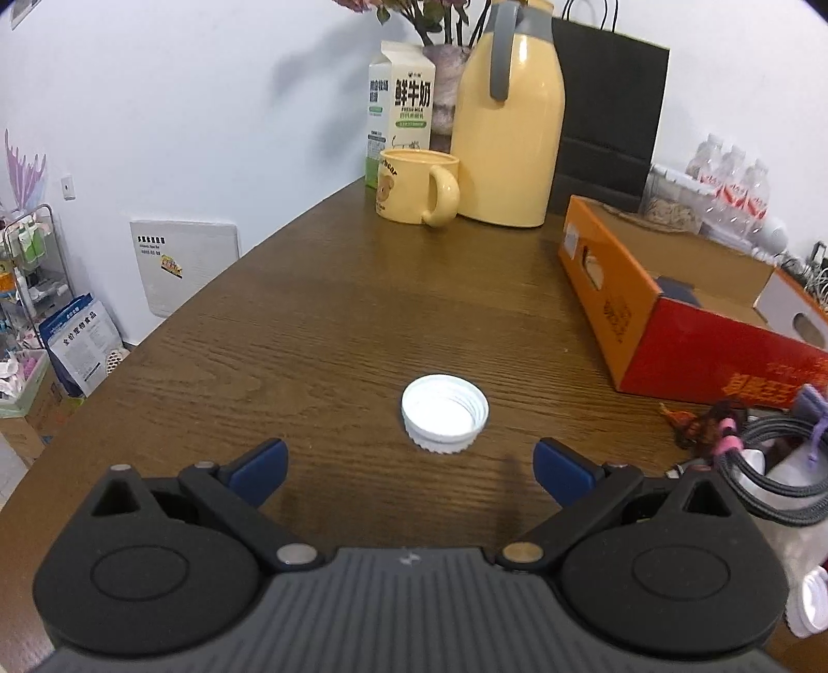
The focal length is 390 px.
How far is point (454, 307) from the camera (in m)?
0.285
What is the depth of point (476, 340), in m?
0.254
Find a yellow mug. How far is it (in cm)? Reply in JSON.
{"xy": [418, 188], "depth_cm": 39.5}
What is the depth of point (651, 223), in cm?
35.3
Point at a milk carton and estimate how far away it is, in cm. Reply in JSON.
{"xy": [401, 75], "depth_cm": 42.6}
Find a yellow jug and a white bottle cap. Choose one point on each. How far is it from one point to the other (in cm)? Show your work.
Yellow jug: pixel (510, 94), depth ≈ 35.4 cm
White bottle cap: pixel (444, 410), depth ≈ 17.8 cm
Difference in the image plane ≈ 32.4 cm
Depth difference = 35.4 - 17.8 = 17.6 cm
Total distance = √(difference in the image plane² + depth difference²) = √(32.4² + 17.6²) = 36.9 cm
